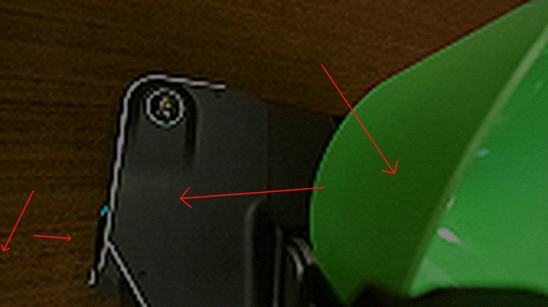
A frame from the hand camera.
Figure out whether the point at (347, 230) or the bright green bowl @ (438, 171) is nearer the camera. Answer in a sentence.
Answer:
The bright green bowl @ (438, 171) sits closer.
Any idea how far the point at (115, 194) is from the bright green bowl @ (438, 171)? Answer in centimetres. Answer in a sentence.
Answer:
It's about 41 centimeters.
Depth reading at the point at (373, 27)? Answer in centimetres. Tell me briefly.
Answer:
93 centimeters.
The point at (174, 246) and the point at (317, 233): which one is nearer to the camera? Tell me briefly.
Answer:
Closer: the point at (317, 233)
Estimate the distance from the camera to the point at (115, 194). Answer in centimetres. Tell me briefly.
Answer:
Looks like 40 centimeters.
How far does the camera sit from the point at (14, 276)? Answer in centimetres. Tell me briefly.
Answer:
Somewhere near 47 centimeters.
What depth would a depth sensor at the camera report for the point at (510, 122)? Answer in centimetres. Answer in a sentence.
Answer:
I'd say 15 centimeters.
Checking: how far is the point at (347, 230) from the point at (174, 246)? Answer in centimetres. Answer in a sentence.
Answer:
I get 36 centimeters.
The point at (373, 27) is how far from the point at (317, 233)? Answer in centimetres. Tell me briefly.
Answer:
About 95 centimeters, straight-line.
